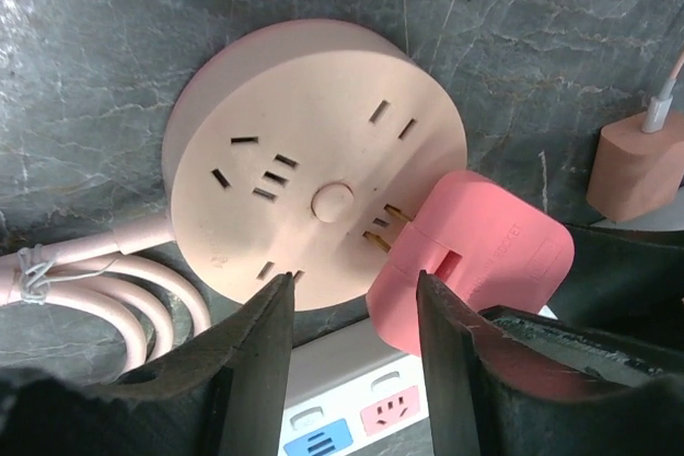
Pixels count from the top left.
Would shifting the round pink socket hub to the right, in the camera's view, reduce its clearance from the pink plug?
Yes
If the camera's view of one object were obstructed by the other after lining them up, which would be getting obstructed, the round pink socket hub or the white power strip?
The white power strip
To put the pink plug at the image centre by sliding the object itself, should it move left or right?
Left
